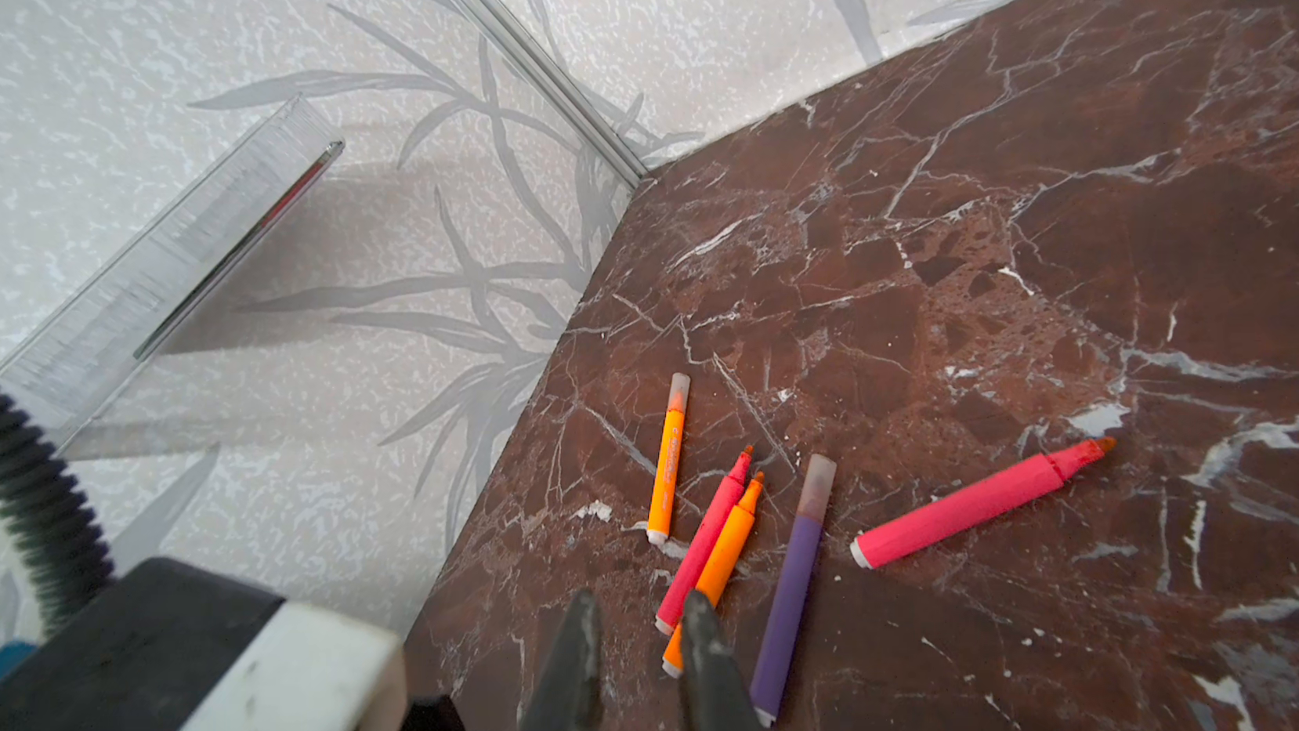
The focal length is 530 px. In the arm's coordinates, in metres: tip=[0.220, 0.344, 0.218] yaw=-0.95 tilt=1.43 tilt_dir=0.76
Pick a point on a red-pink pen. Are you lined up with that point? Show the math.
Red-pink pen: pixel (705, 538)
Spot straight below the gripper: (625, 615)
Offset right in the image ≈ -0.114 m (as if seen from straight overhead; perspective puts the point's pixel right of the landing spot)
Offset up in the image ≈ 0.140 m
Image right, in the arm's axes = (cos(yaw), sin(yaw)) = (cos(-0.95), sin(-0.95)) = (0.582, -0.813)
Image up, in the arm's axes = (-sin(yaw), cos(yaw)) = (0.813, 0.582)
Move = offset right × image right + offset up × image up = -0.114 × (0.582, -0.813) + 0.140 × (0.813, 0.582) = (0.047, 0.174) m
New position = tip + move = (0.220, 0.344) + (0.047, 0.174) = (0.267, 0.518) m
Distance to move = √(0.047² + 0.174²) = 0.180 m
Lined up (within 0.02 m)? 0.180 ≥ 0.02, so no
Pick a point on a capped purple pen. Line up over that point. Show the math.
Capped purple pen: pixel (795, 572)
Spot straight below the gripper: (625, 615)
Offset right in the image ≈ -0.059 m (as if seen from straight overhead; perspective puts the point's pixel right of the landing spot)
Offset up in the image ≈ 0.101 m
Image right, in the arm's axes = (cos(yaw), sin(yaw)) = (cos(-0.95), sin(-0.95)) = (0.582, -0.813)
Image up, in the arm's axes = (-sin(yaw), cos(yaw)) = (0.813, 0.582)
Move = offset right × image right + offset up × image up = -0.059 × (0.582, -0.813) + 0.101 × (0.813, 0.582) = (0.048, 0.107) m
New position = tip + move = (0.220, 0.344) + (0.048, 0.107) = (0.268, 0.451) m
Distance to move = √(0.048² + 0.107²) = 0.117 m
Lined up already (within 0.02 m)? 0.117 ≥ 0.02, so no
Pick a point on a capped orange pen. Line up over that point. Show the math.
Capped orange pen: pixel (668, 462)
Spot straight below the gripper: (625, 615)
Offset right in the image ≈ -0.140 m (as if seen from straight overhead; perspective puts the point's pixel right of the landing spot)
Offset up in the image ≈ 0.210 m
Image right, in the arm's axes = (cos(yaw), sin(yaw)) = (cos(-0.95), sin(-0.95)) = (0.582, -0.813)
Image up, in the arm's axes = (-sin(yaw), cos(yaw)) = (0.813, 0.582)
Move = offset right × image right + offset up × image up = -0.140 × (0.582, -0.813) + 0.210 × (0.813, 0.582) = (0.089, 0.236) m
New position = tip + move = (0.220, 0.344) + (0.089, 0.236) = (0.309, 0.580) m
Distance to move = √(0.089² + 0.236²) = 0.252 m
Lined up already (within 0.02 m)? 0.252 ≥ 0.02, so no
